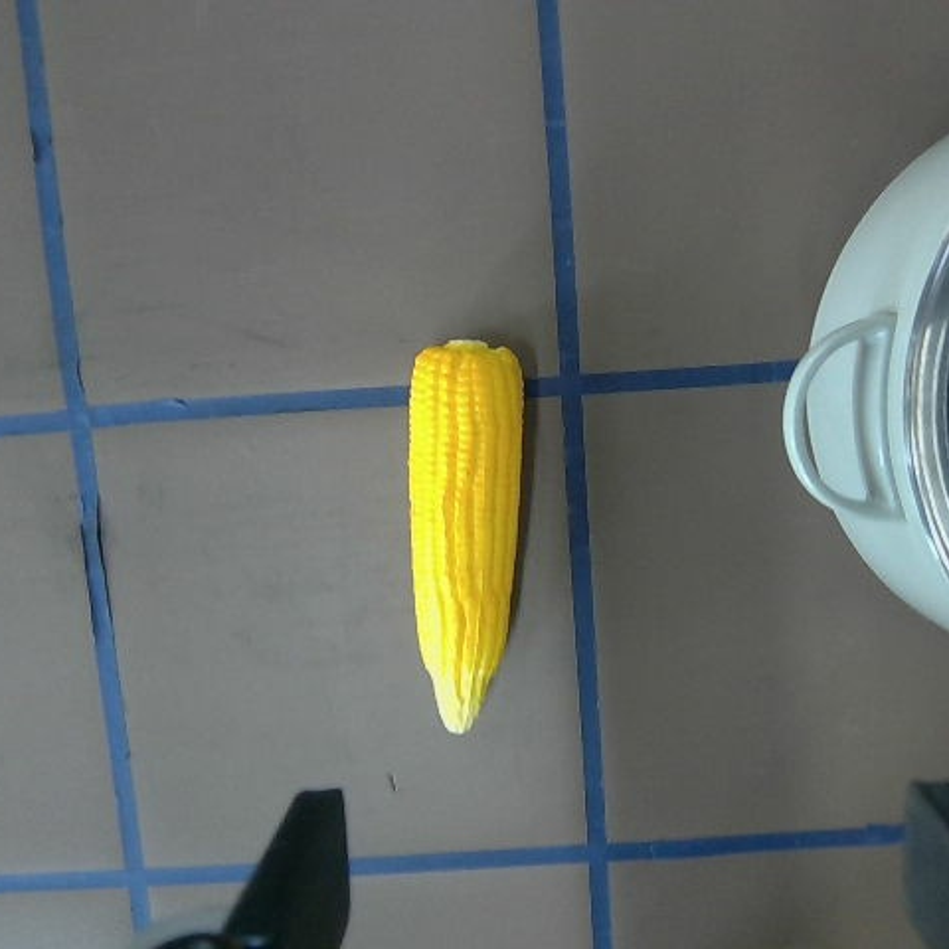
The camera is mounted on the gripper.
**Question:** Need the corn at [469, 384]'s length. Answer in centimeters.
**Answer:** ~18.1 centimeters

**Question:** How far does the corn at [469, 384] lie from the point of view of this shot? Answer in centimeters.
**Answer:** ~39.3 centimeters

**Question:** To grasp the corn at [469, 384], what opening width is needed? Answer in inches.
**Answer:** ~1.9 inches

